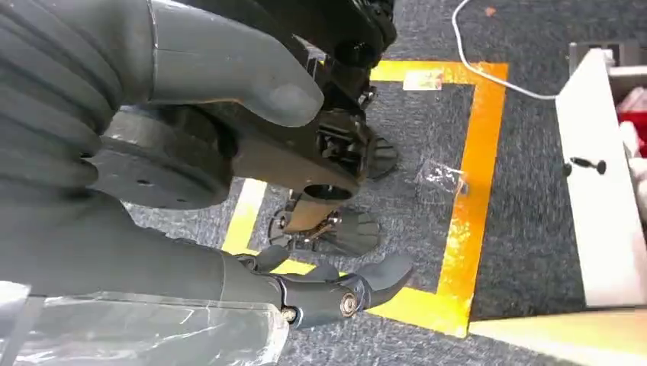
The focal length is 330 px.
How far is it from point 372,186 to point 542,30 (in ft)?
1.726

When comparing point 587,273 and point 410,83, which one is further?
point 410,83

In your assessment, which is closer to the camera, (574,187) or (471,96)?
(574,187)

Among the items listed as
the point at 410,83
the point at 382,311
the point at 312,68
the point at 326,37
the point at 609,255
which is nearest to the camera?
the point at 312,68

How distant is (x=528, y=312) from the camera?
0.561 metres

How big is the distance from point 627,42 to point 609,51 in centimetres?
4.5

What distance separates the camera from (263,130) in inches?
8.75

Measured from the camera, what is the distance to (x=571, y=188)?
0.595 meters

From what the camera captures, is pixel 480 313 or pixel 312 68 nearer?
pixel 312 68

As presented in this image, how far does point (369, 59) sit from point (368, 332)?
19.18 inches

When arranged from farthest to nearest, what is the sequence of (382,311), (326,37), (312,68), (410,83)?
(410,83)
(382,311)
(326,37)
(312,68)

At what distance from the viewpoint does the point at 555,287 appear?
1.845ft

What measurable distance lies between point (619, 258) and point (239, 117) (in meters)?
0.552

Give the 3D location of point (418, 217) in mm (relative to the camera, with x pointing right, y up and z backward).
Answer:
(192, -65, -671)

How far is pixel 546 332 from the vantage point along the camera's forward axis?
187 millimetres

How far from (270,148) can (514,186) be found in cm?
57.6

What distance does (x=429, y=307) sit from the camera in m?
0.608

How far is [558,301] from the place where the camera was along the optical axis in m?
0.554

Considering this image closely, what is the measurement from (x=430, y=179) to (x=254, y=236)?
0.413 metres

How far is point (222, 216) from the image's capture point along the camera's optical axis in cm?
80.8

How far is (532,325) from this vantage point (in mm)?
216

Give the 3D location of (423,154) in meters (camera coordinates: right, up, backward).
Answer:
(0.217, 0.068, -0.715)

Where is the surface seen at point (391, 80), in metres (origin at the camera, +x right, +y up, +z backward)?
(0.166, 0.258, -0.807)
